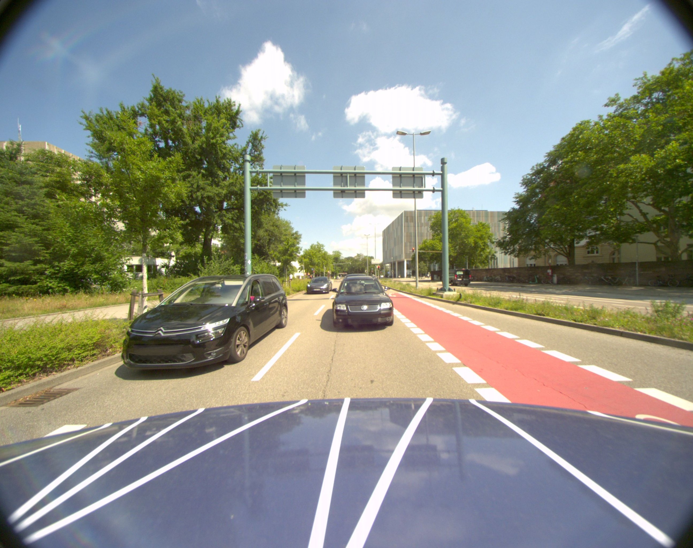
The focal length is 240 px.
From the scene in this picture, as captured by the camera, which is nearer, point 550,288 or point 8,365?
point 8,365

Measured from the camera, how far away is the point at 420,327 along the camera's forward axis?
7.22 m

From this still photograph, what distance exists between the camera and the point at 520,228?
2758 cm

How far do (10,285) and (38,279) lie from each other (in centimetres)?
88

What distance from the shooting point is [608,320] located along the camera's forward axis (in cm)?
663

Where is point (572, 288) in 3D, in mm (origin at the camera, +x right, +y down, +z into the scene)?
(21081, 1066, 22838)

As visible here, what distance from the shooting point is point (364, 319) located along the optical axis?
20.2ft

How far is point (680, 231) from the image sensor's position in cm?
2321

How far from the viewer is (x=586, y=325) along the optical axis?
238 inches

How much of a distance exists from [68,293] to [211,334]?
14832mm

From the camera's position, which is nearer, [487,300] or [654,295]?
[487,300]

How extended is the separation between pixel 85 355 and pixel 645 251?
45641 millimetres

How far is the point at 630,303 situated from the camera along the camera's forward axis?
13.2 metres

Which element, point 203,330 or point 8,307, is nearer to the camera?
point 203,330

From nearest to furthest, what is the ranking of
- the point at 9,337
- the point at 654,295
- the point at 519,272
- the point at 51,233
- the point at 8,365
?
the point at 8,365
the point at 9,337
the point at 51,233
the point at 654,295
the point at 519,272

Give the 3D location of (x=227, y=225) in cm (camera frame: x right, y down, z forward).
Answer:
(-1130, -479, 2280)

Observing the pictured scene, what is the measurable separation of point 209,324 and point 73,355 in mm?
2798

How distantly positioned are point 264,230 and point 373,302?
32.8 meters

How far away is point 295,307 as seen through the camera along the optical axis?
12958 mm

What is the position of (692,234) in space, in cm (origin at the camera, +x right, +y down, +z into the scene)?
(3356, -414, 2373)

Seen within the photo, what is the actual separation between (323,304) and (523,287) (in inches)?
1021

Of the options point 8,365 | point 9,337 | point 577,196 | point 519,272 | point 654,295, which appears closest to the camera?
point 8,365

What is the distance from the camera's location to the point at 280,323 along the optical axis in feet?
22.9
